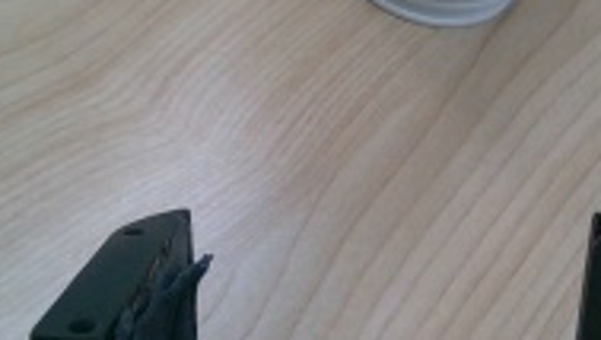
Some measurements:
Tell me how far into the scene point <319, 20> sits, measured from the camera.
21.5 centimetres
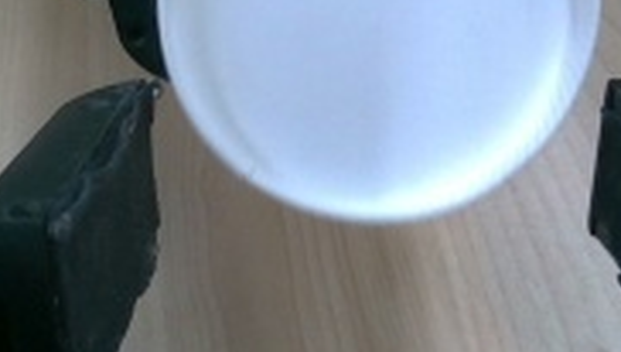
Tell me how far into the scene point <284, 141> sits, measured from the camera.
12.1 centimetres
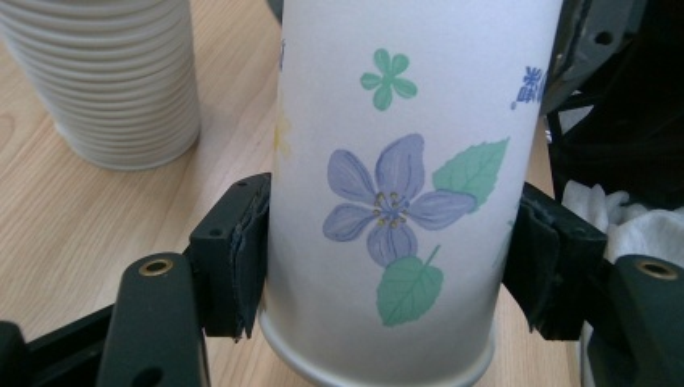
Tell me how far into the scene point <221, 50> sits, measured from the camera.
25.8 centimetres
